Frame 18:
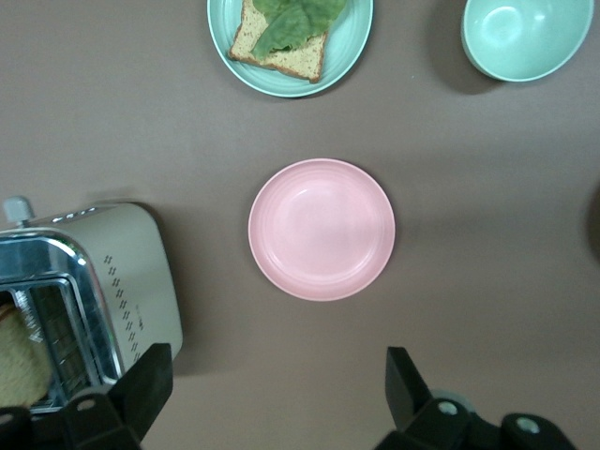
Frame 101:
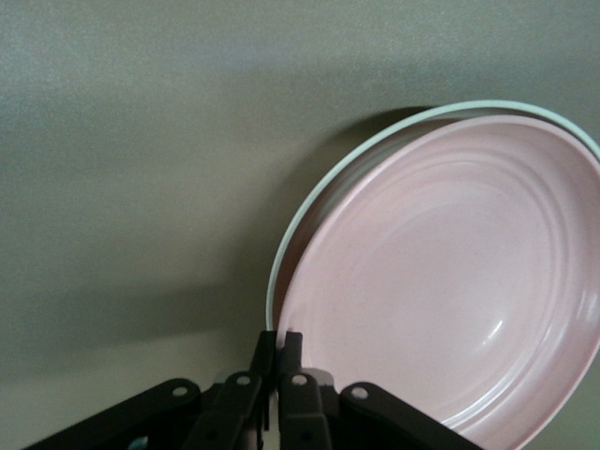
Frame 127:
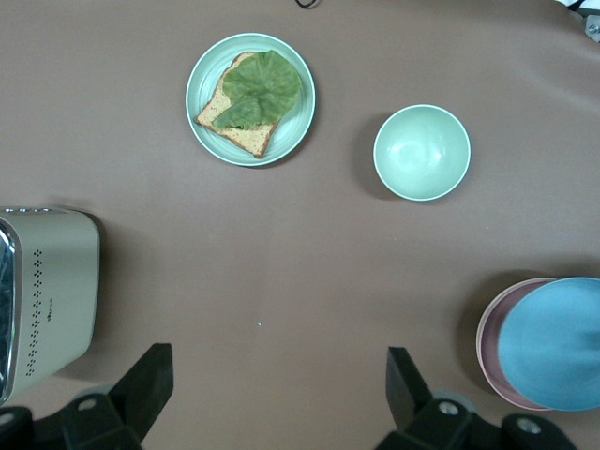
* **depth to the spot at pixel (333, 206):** 576 millimetres
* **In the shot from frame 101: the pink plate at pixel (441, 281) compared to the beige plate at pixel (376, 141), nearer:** the beige plate
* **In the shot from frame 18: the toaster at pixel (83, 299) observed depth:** 363 millimetres
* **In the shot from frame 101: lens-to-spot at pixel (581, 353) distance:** 204 millimetres
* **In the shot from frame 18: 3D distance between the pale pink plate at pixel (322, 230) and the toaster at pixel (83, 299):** 300 millimetres
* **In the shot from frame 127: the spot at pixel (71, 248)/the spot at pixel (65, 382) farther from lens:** the spot at pixel (65, 382)
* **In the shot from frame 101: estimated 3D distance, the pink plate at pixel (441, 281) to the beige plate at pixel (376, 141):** 82 millimetres
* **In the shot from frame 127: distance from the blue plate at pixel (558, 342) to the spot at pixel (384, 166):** 333 millimetres
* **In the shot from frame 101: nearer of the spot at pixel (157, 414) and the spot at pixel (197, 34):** the spot at pixel (157, 414)
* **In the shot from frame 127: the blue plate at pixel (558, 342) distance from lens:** 478 millimetres
